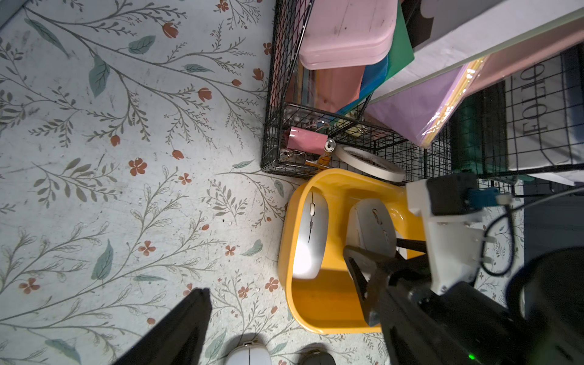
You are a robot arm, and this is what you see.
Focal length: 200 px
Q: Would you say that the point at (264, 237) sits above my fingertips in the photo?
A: yes
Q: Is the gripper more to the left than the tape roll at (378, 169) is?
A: yes
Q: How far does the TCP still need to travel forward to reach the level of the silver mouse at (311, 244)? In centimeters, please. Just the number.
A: 12.9
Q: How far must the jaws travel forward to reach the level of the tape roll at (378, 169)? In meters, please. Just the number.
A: 0.148
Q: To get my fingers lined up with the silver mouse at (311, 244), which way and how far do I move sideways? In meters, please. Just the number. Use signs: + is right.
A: +0.024
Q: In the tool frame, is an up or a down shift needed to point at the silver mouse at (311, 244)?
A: down
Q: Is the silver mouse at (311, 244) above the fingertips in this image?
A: yes
